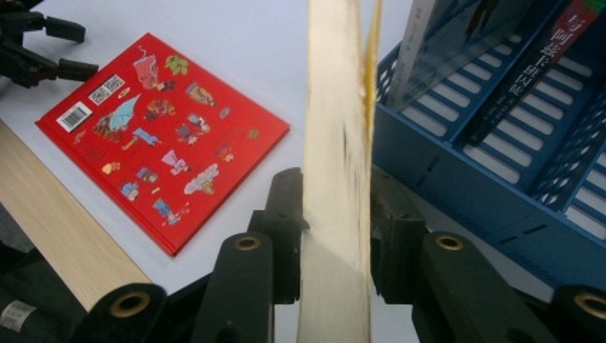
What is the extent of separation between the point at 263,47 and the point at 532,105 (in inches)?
12.34

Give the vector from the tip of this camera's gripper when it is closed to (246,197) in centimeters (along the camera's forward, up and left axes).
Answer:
(20.2, -1.7, 6.5)

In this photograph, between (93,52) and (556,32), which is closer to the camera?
(556,32)

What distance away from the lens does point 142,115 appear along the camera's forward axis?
1.158 feet

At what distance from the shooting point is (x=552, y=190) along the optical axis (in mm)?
239

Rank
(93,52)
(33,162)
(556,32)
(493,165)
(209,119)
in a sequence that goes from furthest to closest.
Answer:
(93,52) > (33,162) > (209,119) > (493,165) > (556,32)

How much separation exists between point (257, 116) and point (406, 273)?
28.8cm

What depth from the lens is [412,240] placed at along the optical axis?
0.076m

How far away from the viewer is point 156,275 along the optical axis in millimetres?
291

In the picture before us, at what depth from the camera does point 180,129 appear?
13.47 inches

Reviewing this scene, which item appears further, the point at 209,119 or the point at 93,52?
the point at 93,52

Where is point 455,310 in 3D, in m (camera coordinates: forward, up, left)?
(0.052, -0.023, -0.026)

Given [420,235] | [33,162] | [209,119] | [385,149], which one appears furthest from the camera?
[33,162]

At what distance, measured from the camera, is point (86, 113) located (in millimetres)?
360

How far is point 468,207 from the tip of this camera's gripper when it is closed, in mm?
196

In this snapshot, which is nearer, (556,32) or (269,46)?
(556,32)

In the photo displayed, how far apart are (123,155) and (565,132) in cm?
46.2

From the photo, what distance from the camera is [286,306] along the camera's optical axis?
0.273 meters

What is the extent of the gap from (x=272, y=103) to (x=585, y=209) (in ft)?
1.063

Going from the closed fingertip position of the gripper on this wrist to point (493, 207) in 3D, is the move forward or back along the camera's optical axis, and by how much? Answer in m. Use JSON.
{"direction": "forward", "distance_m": 0.122}

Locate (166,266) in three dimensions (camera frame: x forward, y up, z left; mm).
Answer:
(293, -89, 128)

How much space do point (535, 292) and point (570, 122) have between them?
18.1 cm

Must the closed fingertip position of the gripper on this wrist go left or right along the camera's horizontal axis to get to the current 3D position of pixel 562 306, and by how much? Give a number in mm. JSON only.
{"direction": "right", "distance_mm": 38}

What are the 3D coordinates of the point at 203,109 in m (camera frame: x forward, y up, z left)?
(0.351, 0.072, 0.111)

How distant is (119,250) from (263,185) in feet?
0.544

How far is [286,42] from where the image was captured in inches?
15.47

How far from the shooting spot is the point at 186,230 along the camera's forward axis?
298 millimetres
